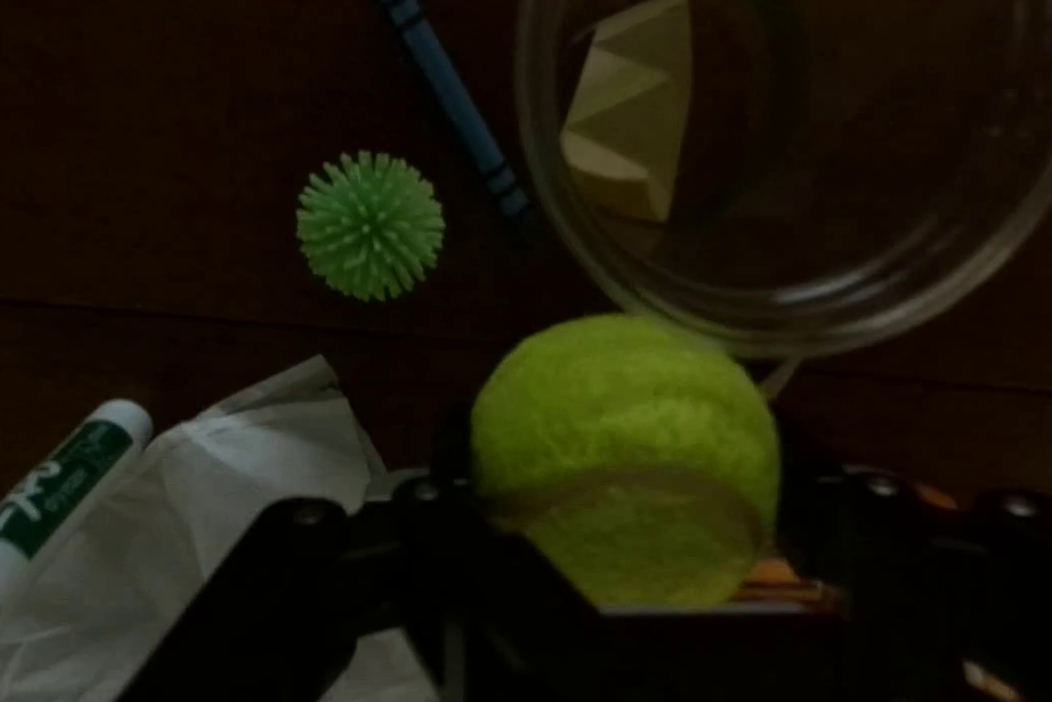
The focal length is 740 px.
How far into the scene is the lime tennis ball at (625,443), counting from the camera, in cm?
13.0 centimetres
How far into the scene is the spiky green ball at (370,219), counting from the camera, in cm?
19.7 centimetres
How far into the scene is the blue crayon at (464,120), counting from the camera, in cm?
20.7 centimetres
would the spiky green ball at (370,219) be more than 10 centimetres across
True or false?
false
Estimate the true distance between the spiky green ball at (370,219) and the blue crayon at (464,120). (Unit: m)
0.040 metres
